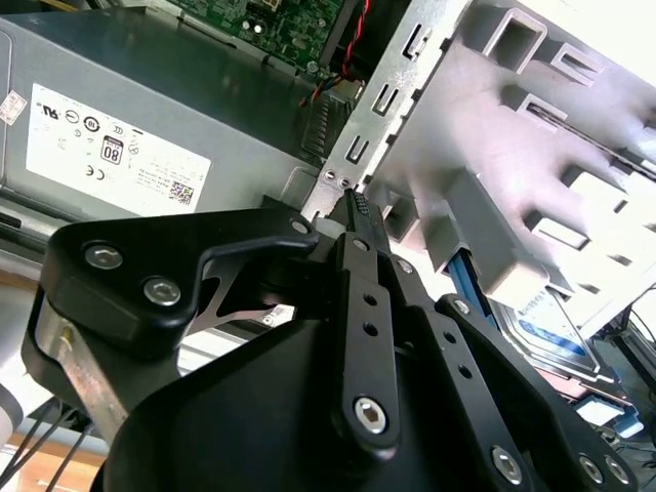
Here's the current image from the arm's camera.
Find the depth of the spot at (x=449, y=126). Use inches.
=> About 12.6 inches.
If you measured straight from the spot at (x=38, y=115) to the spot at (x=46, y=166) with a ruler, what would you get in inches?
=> About 0.9 inches.
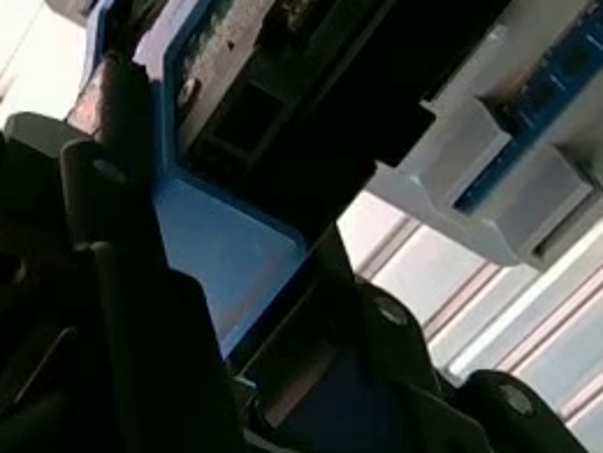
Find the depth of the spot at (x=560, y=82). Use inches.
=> About 12.2 inches.
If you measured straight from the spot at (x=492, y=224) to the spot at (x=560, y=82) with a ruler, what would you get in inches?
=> About 2.5 inches.
